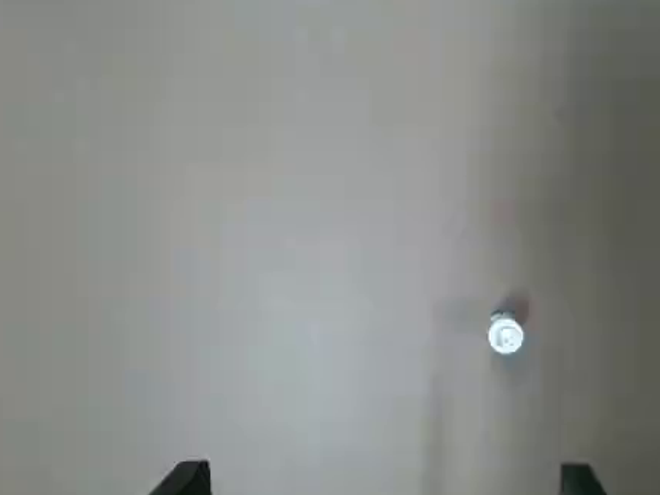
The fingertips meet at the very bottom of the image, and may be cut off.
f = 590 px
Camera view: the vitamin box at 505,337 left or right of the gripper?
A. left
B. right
B
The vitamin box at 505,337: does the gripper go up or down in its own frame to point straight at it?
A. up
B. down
B
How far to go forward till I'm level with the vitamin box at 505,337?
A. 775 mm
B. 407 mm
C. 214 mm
B
